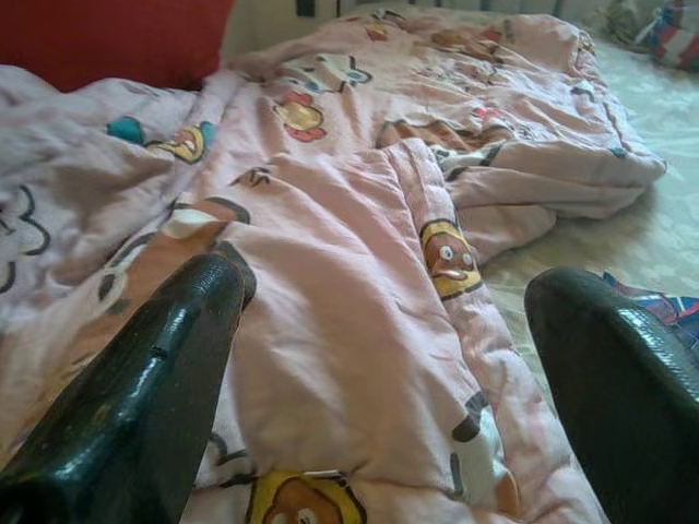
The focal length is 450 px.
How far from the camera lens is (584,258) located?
460mm

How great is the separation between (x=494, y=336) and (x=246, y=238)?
19.6 centimetres

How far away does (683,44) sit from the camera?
0.983 m

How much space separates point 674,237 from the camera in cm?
50.0

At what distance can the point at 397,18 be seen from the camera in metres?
1.132

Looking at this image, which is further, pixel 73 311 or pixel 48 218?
pixel 48 218

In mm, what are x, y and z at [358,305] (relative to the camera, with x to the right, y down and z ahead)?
(6, 28, 288)

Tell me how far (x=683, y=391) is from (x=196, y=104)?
0.612 meters

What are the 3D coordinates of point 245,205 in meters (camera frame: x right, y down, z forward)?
(-0.092, -0.049, 0.390)

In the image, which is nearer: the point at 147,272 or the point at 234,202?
the point at 147,272

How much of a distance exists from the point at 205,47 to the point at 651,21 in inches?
41.68

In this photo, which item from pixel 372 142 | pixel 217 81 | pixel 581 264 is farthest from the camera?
pixel 217 81

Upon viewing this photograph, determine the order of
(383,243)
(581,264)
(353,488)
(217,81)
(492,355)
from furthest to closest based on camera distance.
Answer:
1. (217,81)
2. (581,264)
3. (383,243)
4. (492,355)
5. (353,488)

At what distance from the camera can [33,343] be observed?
30.6 cm

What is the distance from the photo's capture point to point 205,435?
0.080 meters

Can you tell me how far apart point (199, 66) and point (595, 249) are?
68.0cm

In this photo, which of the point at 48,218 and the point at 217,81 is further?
the point at 217,81

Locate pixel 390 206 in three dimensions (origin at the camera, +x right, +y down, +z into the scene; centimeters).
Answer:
(3.7, -5.0, 40.3)

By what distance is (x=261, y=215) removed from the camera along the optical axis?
372mm

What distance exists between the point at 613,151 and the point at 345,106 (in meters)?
0.397

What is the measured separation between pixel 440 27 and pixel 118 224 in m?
0.985

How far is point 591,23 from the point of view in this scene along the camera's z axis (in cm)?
127.4

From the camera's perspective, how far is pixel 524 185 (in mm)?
446
